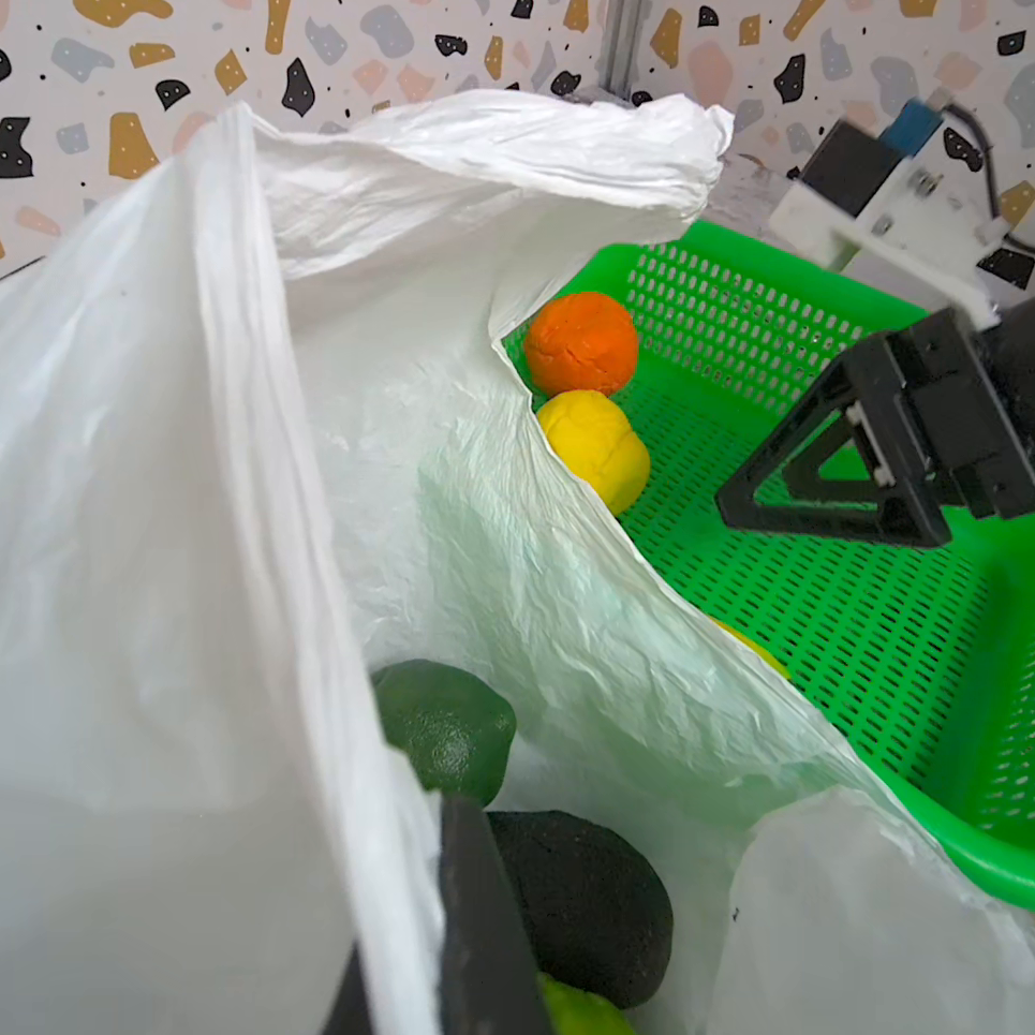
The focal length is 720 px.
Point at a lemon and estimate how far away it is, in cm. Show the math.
Location: (593, 441)
Endpoints: (555, 398), (643, 488)
Span in the image = √((643 - 555)² + (488 - 398)²) = 126 px
Real span ≈ 6.4 cm
Depth = focal length × real span / span in the image = 720 × 6.4 / 126 = 36.6 cm
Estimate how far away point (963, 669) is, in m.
0.362
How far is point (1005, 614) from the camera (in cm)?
38.1
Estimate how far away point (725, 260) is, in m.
0.440
